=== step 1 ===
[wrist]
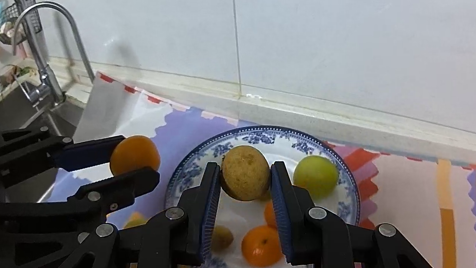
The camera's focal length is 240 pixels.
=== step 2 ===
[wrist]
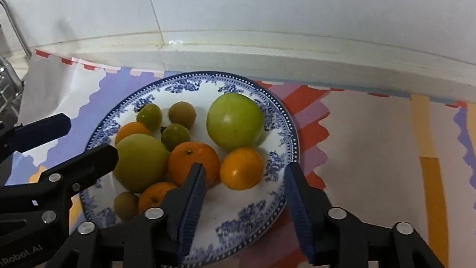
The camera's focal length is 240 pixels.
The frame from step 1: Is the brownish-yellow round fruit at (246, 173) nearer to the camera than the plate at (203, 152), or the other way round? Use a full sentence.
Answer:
Looking at the plate at (203, 152) and the brownish-yellow round fruit at (246, 173), the camera sits closer to the brownish-yellow round fruit.
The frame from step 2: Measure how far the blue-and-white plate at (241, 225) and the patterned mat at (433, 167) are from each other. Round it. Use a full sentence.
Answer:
The Euclidean distance from the blue-and-white plate at (241, 225) to the patterned mat at (433, 167) measures 18 cm.
